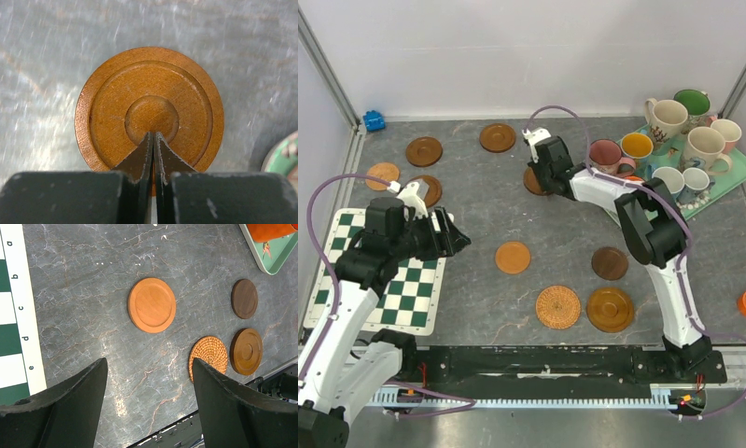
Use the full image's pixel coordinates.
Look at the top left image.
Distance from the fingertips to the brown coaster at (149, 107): 0.022 metres.
